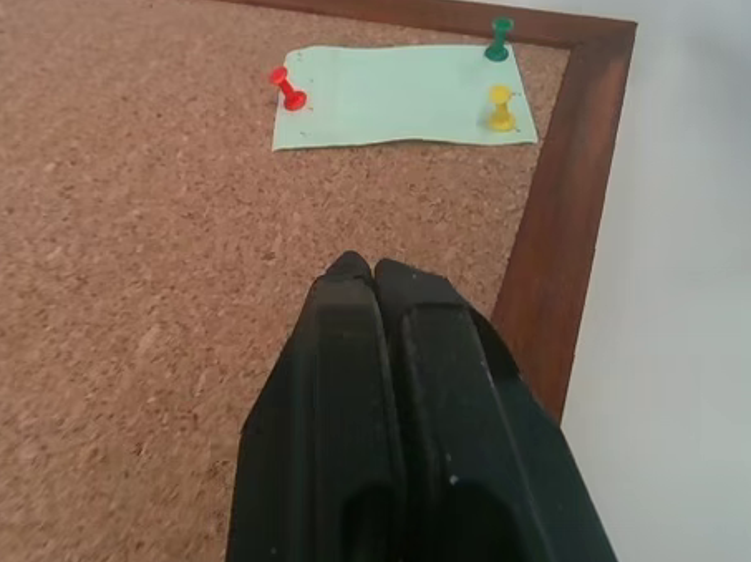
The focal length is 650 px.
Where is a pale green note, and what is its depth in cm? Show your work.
Pixel: (373, 96)
Opposite edges: (309, 97), (525, 94)
Span in the image = √((525 - 309)² + (97 - 94)²) = 216 px
Physical span ≈ 6.5 cm
Depth = focal length · physical span / span in the image = 650 · 6.5 / 216 = 19.6 cm
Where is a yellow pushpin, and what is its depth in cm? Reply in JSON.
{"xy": [503, 121], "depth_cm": 18.3}
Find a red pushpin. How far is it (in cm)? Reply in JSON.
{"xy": [292, 96], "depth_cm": 19.8}
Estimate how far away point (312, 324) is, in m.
0.075
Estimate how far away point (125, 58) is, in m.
0.228
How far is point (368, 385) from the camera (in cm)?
6.5
